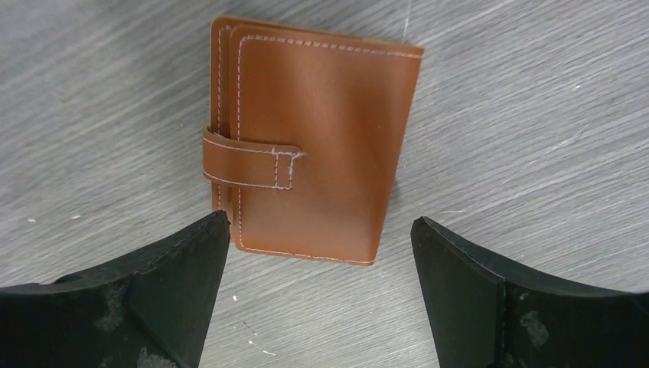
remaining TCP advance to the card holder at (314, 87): 2.8 centimetres
